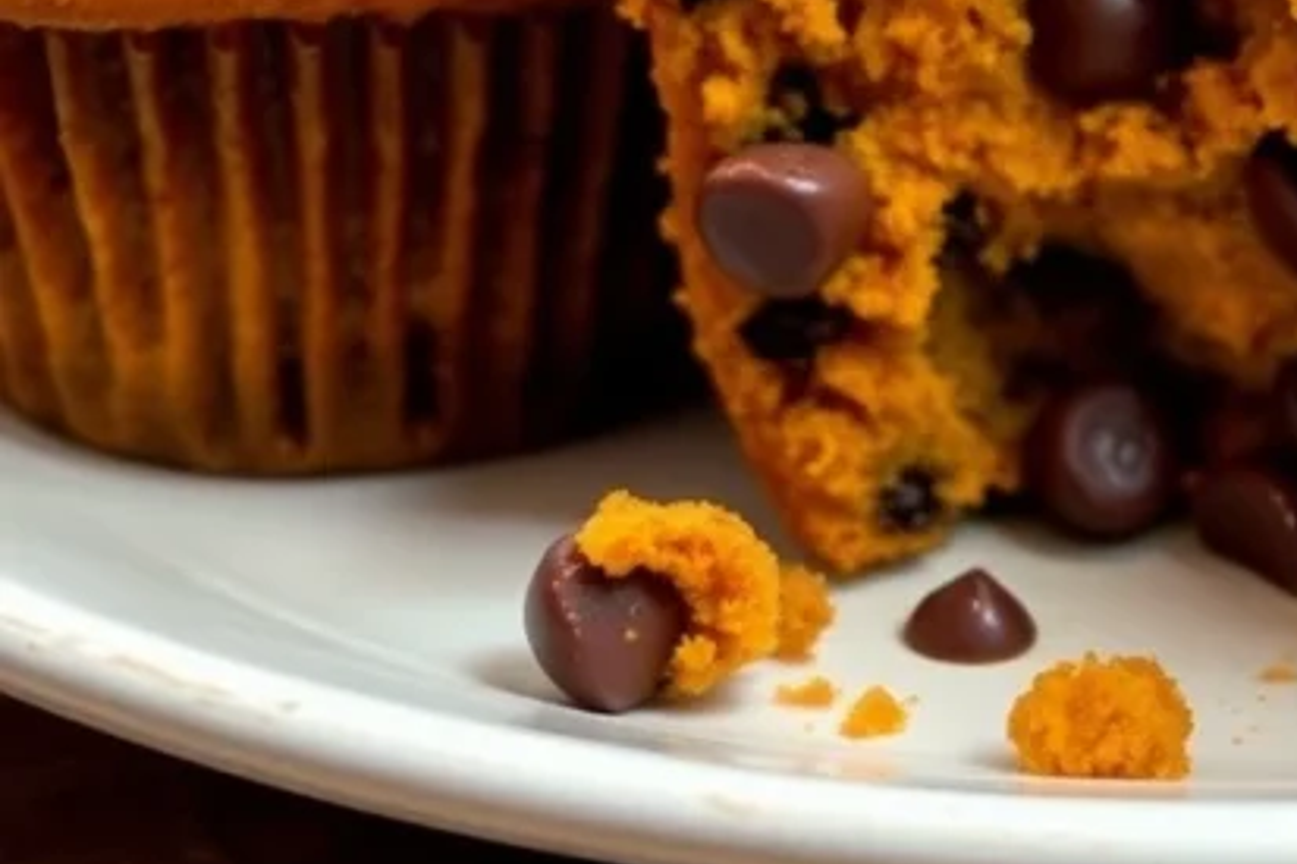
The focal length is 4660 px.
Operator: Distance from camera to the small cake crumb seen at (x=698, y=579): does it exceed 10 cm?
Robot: Yes.
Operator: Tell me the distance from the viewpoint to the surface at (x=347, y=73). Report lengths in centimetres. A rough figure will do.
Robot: It's 25 cm away.
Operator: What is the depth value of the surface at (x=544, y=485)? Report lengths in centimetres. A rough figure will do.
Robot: It's about 25 cm away.
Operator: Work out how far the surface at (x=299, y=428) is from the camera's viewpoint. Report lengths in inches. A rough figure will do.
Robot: Its depth is about 10 in.
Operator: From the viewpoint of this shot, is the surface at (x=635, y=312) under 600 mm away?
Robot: Yes.
